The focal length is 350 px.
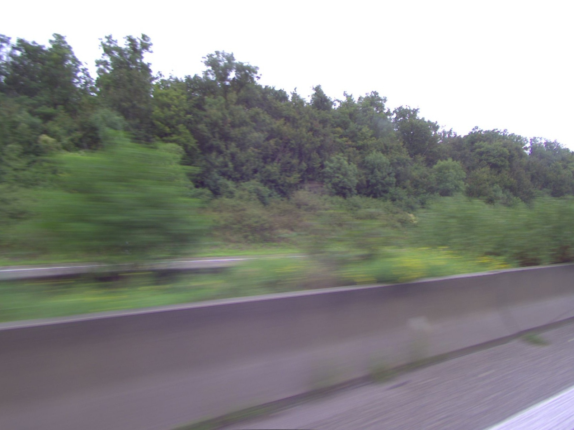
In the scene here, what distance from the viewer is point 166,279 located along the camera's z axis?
3.51 m

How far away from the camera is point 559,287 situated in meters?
5.77

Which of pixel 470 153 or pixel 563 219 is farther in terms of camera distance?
pixel 470 153

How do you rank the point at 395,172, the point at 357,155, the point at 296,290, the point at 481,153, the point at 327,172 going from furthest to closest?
the point at 481,153 > the point at 395,172 > the point at 357,155 > the point at 327,172 > the point at 296,290

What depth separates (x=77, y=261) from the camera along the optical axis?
12.6 ft

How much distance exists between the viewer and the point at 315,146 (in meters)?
45.1

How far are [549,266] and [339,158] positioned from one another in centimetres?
3553

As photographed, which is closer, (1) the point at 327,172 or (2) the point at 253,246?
(2) the point at 253,246

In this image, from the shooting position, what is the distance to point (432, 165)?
5281 centimetres

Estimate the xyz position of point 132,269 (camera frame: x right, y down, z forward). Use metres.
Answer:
(-1.72, 0.58, 3.89)

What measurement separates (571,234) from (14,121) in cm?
3672

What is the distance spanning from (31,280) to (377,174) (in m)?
43.2

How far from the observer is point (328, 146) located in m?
49.4

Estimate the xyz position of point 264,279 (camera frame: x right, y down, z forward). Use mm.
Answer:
(-259, 699, 3984)

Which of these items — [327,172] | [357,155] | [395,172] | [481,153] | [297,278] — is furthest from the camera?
[481,153]

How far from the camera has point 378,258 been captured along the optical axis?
411 centimetres

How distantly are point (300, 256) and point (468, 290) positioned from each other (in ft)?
7.18

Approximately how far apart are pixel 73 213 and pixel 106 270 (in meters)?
0.72

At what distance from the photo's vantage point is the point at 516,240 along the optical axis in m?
5.99

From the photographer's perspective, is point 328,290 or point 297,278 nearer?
point 328,290

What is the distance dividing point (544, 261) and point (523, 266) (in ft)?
1.66

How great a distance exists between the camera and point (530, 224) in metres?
6.19

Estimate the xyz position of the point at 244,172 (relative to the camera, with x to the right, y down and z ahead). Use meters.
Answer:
(-4.28, -4.17, 35.62)
